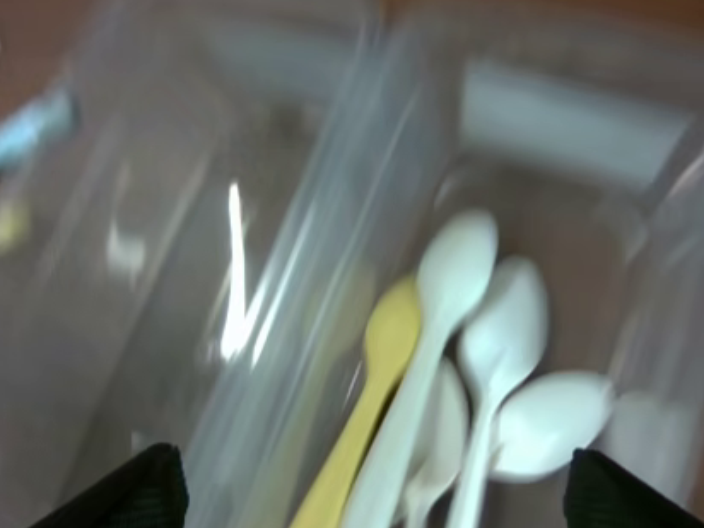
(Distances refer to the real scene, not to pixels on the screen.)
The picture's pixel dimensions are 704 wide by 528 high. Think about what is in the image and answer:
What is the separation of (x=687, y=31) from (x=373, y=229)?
0.185 meters

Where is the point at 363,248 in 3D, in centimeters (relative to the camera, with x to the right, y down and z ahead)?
(0.6, -0.8, 28.1)

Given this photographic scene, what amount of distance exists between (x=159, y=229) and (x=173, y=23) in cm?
13.6

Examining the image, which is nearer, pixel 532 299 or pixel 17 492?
pixel 532 299

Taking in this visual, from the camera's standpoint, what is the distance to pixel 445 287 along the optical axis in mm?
240

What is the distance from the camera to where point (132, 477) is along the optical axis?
0.260 ft

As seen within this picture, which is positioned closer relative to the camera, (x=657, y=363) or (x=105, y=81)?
(x=657, y=363)

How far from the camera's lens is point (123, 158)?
13.23 inches

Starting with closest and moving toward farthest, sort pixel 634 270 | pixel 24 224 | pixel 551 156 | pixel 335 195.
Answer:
pixel 634 270
pixel 551 156
pixel 335 195
pixel 24 224

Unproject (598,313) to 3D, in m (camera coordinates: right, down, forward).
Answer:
(0.113, 0.023, 0.247)

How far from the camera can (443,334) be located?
23.6cm

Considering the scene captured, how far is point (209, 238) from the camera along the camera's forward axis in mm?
307

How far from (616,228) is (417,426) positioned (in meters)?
0.131

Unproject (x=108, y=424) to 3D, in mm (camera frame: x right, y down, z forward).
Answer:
(-128, 85, 296)

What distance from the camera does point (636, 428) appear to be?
232mm

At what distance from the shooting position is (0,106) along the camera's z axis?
1.220ft

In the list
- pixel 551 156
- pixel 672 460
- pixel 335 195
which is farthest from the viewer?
pixel 335 195

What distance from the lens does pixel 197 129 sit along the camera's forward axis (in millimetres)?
328

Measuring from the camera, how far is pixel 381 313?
0.829 ft

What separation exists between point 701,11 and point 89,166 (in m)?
0.348

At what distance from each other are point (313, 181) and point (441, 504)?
0.560 feet

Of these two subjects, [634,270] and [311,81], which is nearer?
[634,270]

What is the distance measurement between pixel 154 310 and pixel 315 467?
0.122 meters
